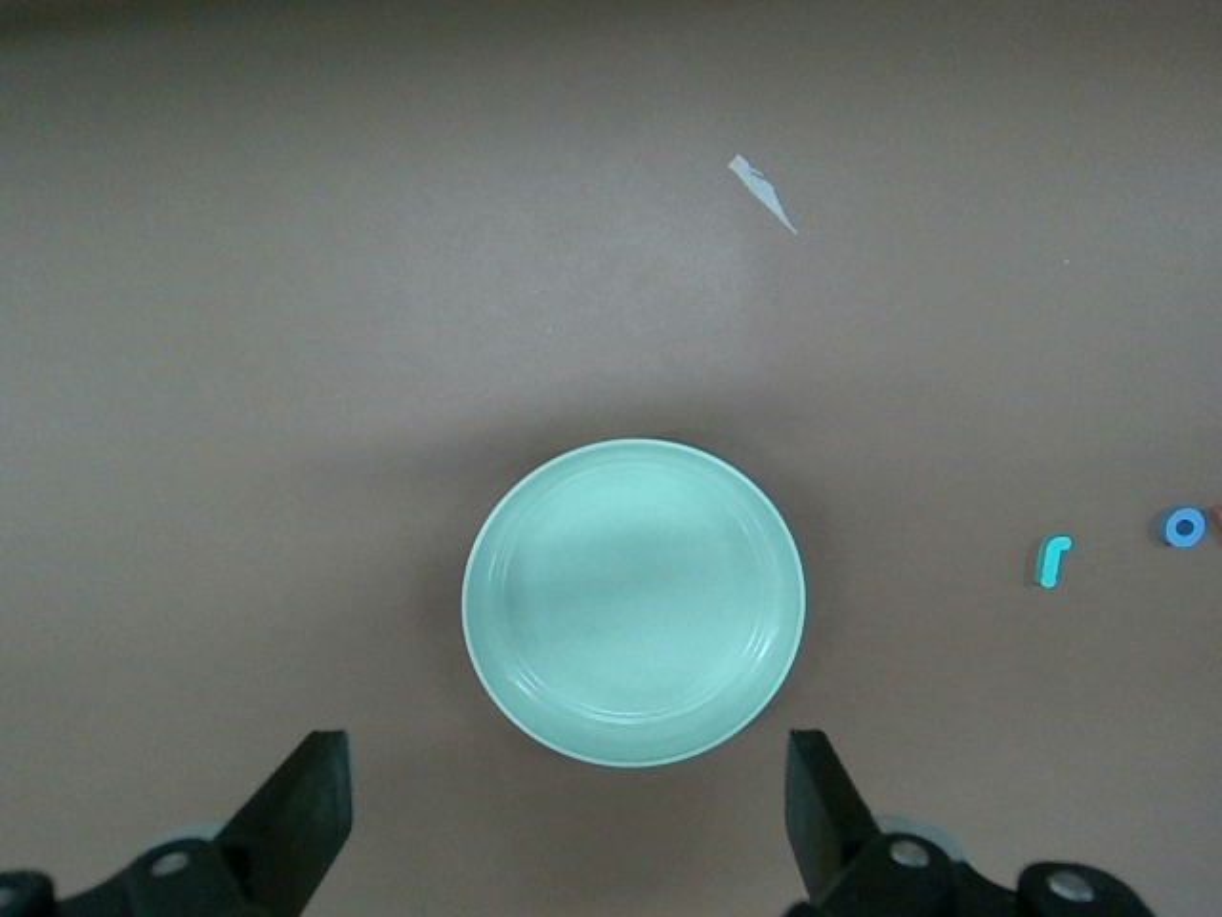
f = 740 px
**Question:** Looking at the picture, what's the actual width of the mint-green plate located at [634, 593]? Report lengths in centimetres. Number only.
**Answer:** 19.7

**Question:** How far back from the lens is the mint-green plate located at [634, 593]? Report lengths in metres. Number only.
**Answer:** 0.448

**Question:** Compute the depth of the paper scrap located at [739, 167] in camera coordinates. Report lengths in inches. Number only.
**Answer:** 16.2

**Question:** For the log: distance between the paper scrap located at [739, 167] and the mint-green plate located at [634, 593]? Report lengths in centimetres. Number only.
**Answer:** 25.3

